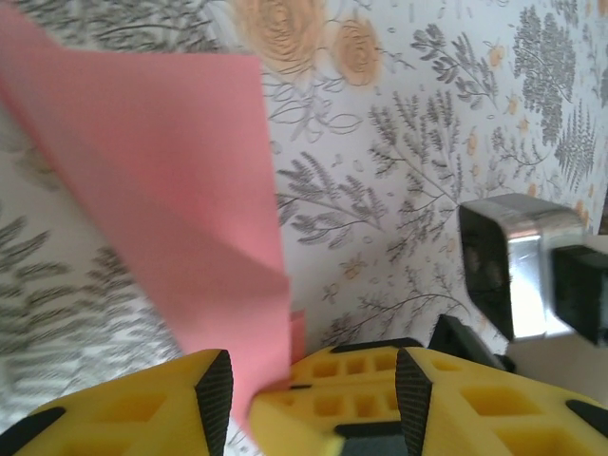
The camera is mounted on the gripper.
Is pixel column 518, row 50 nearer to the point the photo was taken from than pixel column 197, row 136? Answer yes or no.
No
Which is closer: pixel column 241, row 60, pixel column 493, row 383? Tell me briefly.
Closer: pixel column 493, row 383
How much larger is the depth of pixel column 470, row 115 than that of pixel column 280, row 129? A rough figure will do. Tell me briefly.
96 mm, approximately.
